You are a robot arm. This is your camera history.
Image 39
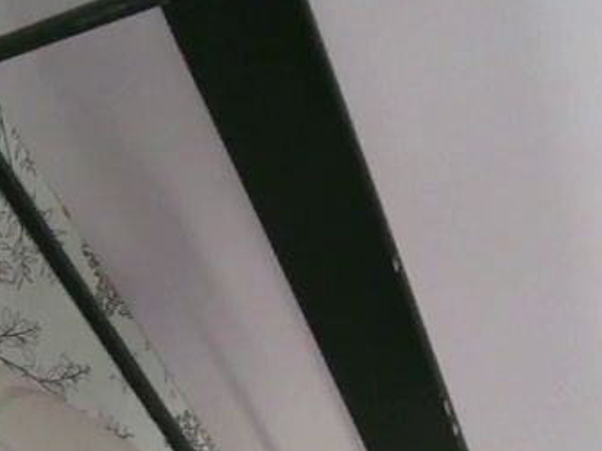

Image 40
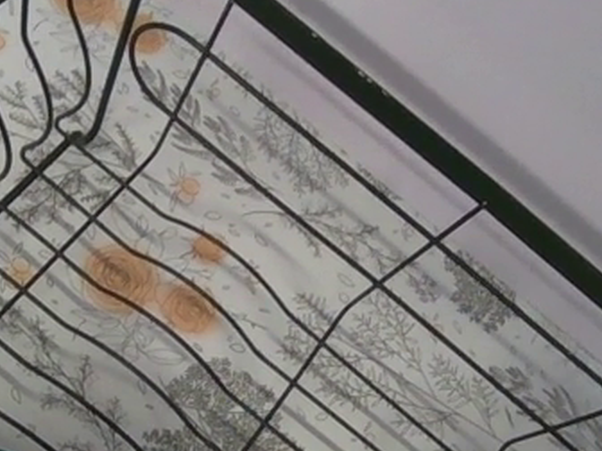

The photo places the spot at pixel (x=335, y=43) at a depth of 437 mm.
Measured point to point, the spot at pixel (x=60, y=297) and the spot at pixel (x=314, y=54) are 180 mm apart.
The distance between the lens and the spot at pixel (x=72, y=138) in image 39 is 236 mm.
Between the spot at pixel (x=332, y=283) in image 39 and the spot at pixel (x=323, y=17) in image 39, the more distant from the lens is the spot at pixel (x=323, y=17) in image 39.
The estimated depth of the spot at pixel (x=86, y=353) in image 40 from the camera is 381 mm.
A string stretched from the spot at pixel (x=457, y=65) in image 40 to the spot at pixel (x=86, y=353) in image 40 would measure 238 mm.
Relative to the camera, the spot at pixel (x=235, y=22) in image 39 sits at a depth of 75 mm.
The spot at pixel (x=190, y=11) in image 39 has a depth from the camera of 75 mm.
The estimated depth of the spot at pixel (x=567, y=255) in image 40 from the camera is 327 mm.
